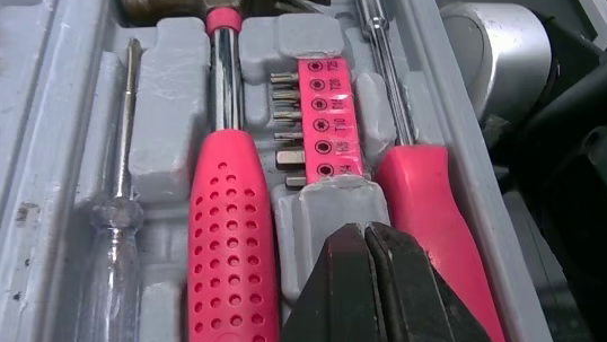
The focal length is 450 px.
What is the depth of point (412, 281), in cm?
6.9
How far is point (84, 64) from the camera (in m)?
0.123
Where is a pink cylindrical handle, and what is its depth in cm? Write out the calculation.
Pixel: (231, 270)
Opposite edges: (187, 296), (276, 296)
Apparent span = 276 - 187 = 89 px
Actual span ≈ 2.0 cm
Distance from the camera = focal length × actual span / apparent span = 450 × 2.0 / 89 = 10.1 cm
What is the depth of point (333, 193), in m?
0.109
